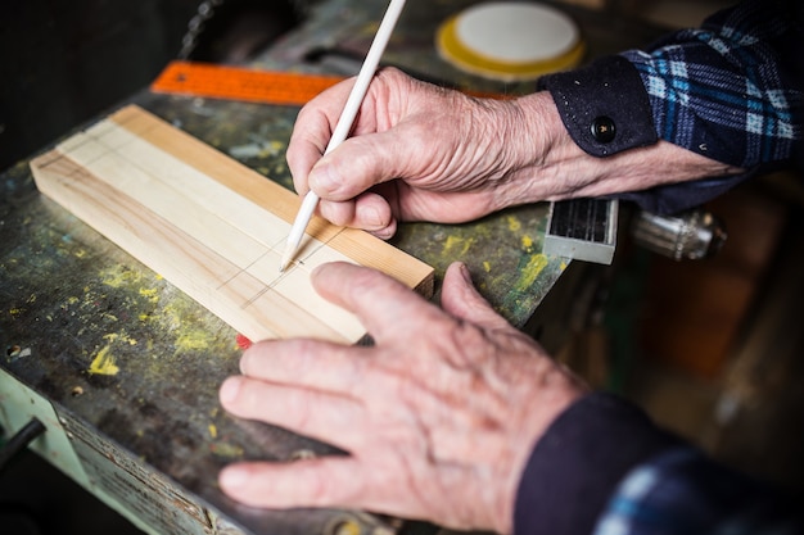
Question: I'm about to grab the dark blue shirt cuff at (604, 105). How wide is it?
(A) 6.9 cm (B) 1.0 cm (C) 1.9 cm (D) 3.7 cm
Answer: A

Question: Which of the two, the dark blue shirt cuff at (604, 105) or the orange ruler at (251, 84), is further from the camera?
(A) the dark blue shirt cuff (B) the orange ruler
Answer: B

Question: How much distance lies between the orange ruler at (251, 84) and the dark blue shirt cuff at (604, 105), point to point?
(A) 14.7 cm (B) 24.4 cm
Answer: B

